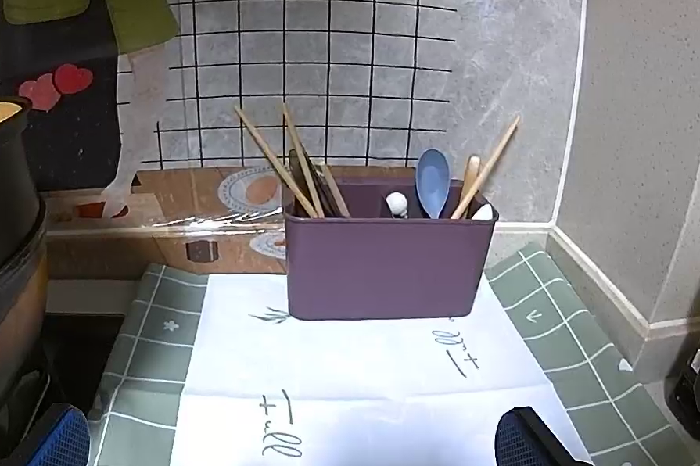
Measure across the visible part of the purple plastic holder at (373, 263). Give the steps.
Real size ≈ 17.7 cm
Edges: (286, 250), (488, 245)
Size in the image = √((488 - 286)² + (250 - 245)²) = 202 px
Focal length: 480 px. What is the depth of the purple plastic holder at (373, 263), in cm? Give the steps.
Distance from the camera = focal length × real size / size in the image = 480 × 17.7 / 202 = 42.1 cm
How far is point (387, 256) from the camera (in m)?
0.399
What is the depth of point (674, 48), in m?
0.258
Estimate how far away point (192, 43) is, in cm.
39.5
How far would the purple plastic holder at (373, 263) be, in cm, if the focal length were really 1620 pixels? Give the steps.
Distance from the camera = focal length × real size / size in the image = 1620 × 17.7 / 202 = 142.0 cm
